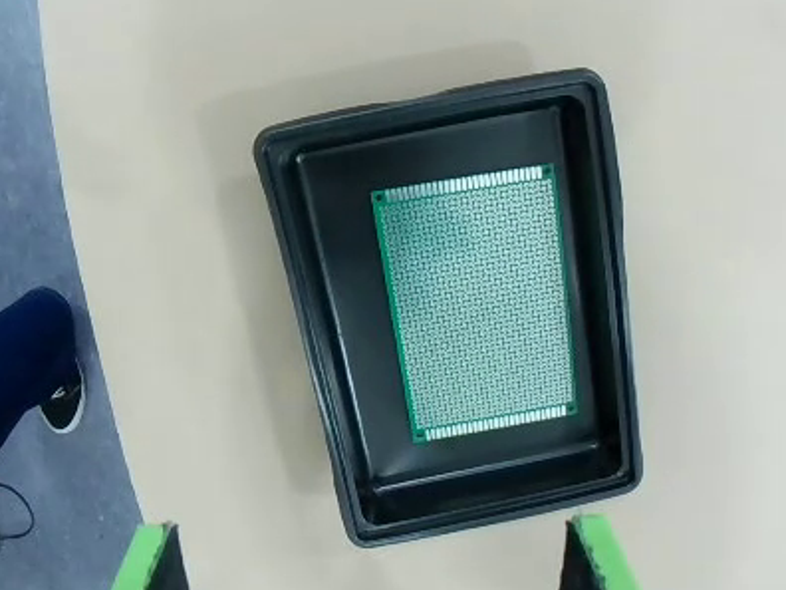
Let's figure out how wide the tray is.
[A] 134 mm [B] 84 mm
[A]
